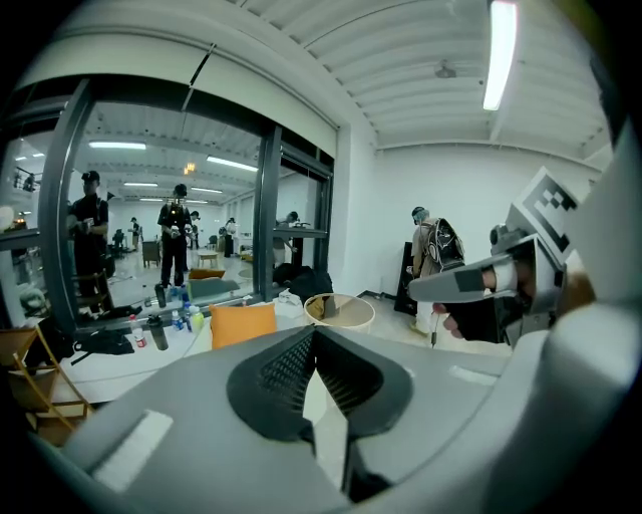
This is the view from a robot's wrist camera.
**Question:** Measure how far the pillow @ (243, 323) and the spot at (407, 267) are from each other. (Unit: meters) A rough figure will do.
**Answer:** 2.07 m

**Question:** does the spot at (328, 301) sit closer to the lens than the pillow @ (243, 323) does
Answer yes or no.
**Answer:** no

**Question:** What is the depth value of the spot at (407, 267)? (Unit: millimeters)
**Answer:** 1954 mm

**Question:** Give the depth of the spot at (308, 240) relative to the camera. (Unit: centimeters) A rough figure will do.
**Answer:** 221 cm

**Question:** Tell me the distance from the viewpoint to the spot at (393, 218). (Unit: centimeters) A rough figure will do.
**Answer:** 239 cm

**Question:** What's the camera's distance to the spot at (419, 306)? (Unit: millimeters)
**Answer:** 1531 mm

